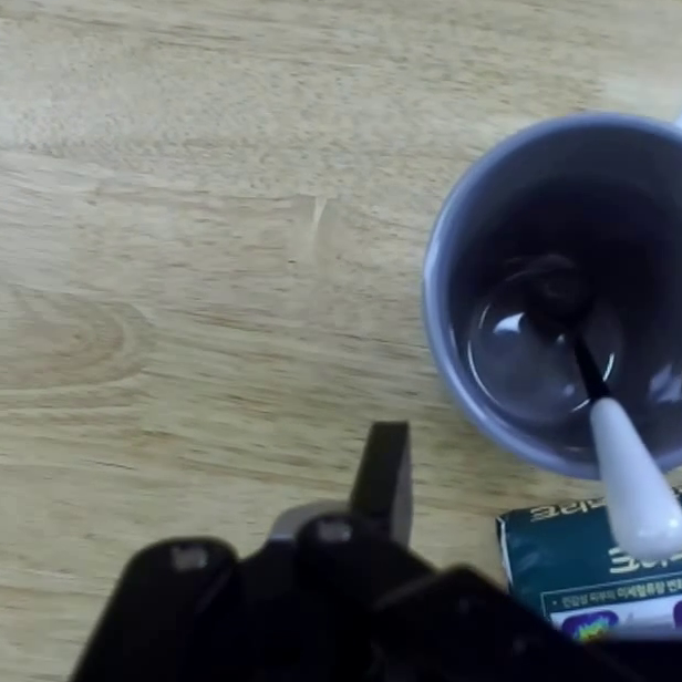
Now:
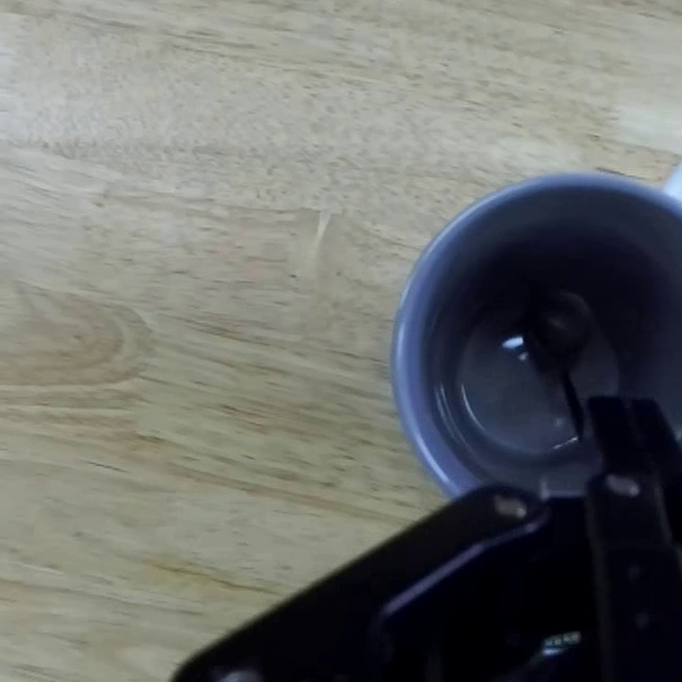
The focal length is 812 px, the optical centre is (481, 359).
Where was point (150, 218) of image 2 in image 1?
[144, 213]
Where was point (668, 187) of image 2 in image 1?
[679, 125]
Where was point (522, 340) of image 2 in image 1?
[523, 310]
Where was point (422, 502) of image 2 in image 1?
[436, 478]
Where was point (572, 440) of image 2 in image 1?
[586, 403]
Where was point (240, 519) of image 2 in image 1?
[255, 509]
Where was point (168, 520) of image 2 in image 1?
[181, 515]
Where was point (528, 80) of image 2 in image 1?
[512, 57]
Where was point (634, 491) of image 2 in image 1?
on the gripper
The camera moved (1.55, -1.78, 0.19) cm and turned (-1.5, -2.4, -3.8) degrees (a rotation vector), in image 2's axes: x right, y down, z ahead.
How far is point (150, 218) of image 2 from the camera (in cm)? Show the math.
Same point in image 1: (144, 213)
Lens distortion: small
Without the rotation = (144, 213) rotated by (1.5, 2.4, 3.8) degrees = (192, 173)
Disparity in y = 173 - 218 = -45 px
Pixels from centre = 173 - 359 = -186 px
Depth = (focal length × move down - pixels from centre × move ahead) / disparity = (812 × (-1.78) - (-186) × 0.19) / (-45) = (-1445.36 - (-35.34)) / (-45) = -1410.02 / (-45) = 31.3 cm
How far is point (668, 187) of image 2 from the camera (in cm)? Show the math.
Same point in image 1: (679, 125)
Lens distortion: small
Without the rotation = (679, 125) rotated by (1.5, 2.4, 3.8) degrees = (733, 114)
Disparity in y = 114 - 187 = -73 px
Pixels from centre = 114 - 359 = -245 px
Depth = (focal length × move down - pixels from centre × move ahead) / disparity = (812 × (-1.78) - (-245) × 0.19) / (-73) = (-1445.36 - (-46.55)) / (-73) = -1398.81 / (-73) = 19.2 cm
